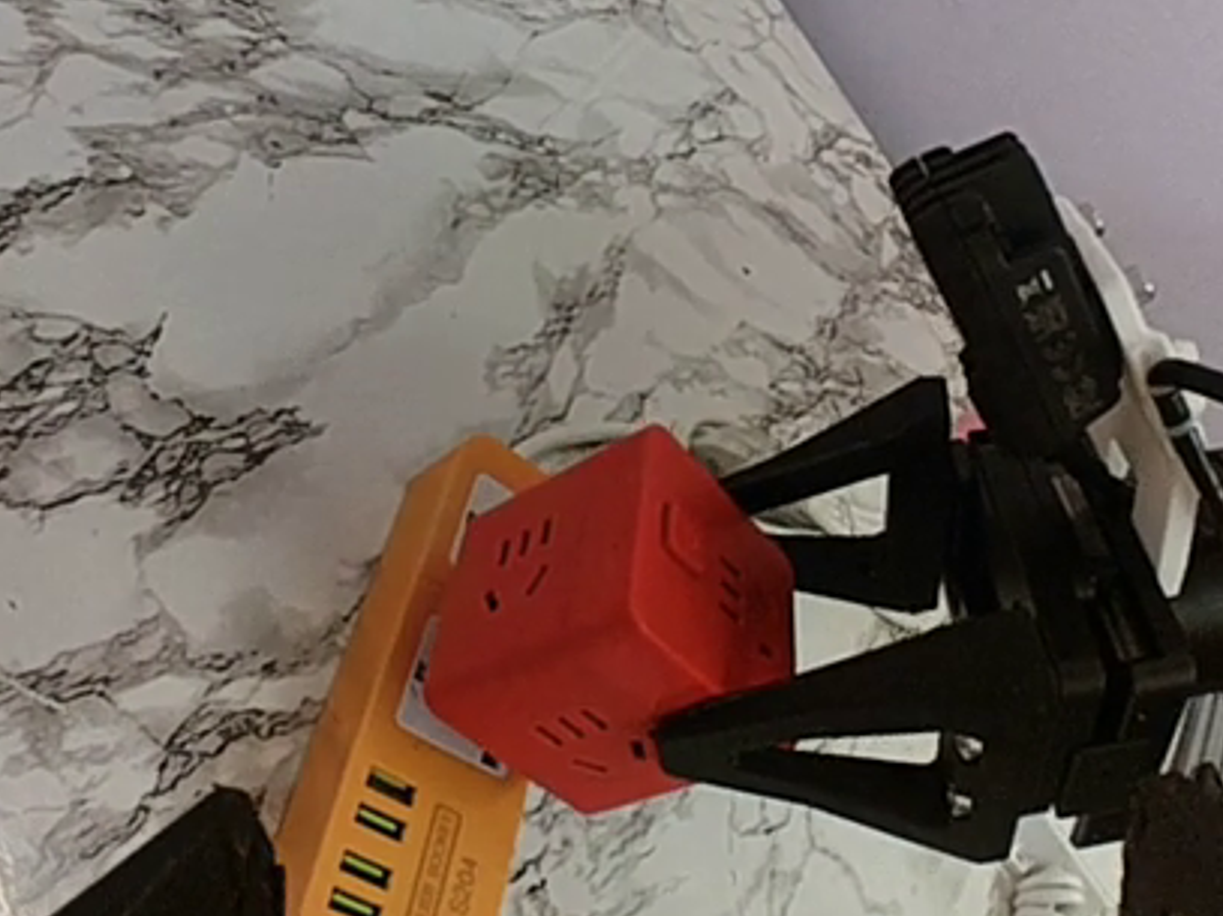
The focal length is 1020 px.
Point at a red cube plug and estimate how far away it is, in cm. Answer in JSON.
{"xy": [614, 599], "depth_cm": 18.5}
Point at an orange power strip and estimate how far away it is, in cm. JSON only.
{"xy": [407, 815], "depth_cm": 21.3}
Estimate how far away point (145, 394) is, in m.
0.253
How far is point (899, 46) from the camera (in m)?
0.785
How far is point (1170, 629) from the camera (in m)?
0.168
